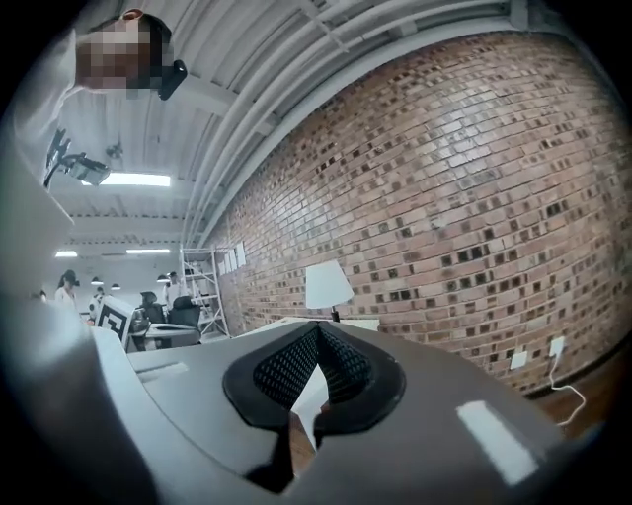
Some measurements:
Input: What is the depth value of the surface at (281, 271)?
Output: 1.26 meters.
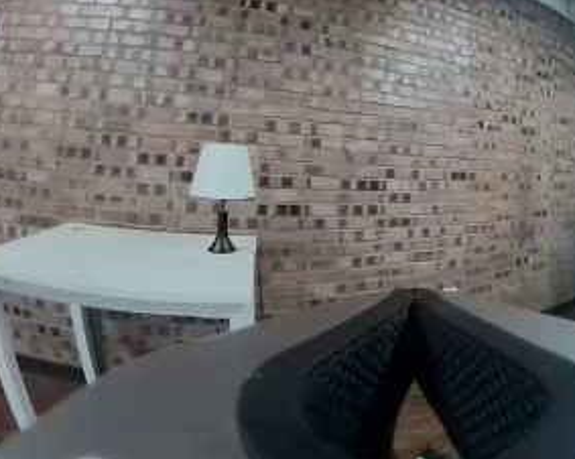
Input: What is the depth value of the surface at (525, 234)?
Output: 1.57 meters.
